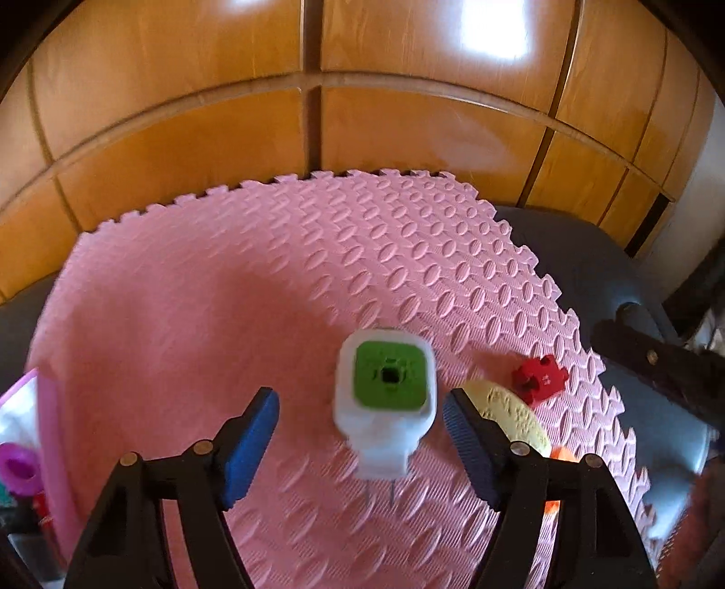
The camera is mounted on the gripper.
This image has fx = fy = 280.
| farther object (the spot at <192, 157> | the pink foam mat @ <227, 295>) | the spot at <192, 157> |
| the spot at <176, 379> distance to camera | 6.1 inches |
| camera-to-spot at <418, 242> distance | 10.0 inches |
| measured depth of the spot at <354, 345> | 5.3 inches |
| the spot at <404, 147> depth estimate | 12.6 inches |
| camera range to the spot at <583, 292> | 9.8 inches |
